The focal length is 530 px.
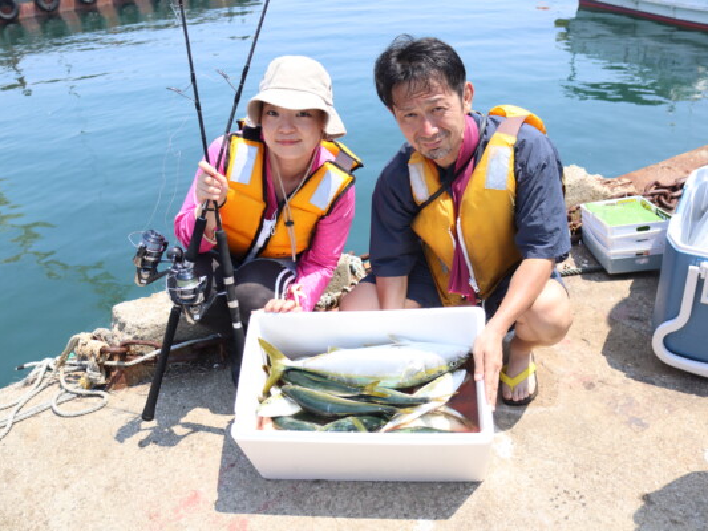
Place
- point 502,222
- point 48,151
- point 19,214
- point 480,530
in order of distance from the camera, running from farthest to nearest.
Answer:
point 48,151, point 19,214, point 502,222, point 480,530

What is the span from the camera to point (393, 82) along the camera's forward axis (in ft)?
7.72

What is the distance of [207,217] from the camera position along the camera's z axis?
8.83 feet

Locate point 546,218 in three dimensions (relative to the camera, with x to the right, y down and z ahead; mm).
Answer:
(889, -218, 2427)

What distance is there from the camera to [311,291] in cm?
295

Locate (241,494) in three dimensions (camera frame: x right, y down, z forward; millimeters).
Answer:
(-500, 1014, 2322)

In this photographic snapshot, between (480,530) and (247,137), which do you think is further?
(247,137)

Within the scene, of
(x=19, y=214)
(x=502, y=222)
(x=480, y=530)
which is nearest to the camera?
(x=480, y=530)

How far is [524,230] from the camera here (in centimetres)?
247

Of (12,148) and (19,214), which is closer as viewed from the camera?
(19,214)

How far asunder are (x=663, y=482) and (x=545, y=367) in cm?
82

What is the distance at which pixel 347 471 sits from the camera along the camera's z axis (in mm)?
2219

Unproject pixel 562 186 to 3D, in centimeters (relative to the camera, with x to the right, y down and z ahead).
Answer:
(103, -39, 259)

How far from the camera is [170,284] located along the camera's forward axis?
248cm

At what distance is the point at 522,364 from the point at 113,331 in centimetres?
251

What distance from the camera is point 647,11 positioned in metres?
17.8

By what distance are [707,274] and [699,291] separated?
11 cm

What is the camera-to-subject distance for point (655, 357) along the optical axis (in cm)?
296

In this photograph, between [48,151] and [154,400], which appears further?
[48,151]

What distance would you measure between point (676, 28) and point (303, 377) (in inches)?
772

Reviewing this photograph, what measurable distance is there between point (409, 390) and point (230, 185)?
4.79ft

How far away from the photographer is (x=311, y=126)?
2.64m

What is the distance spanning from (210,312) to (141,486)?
0.91 meters
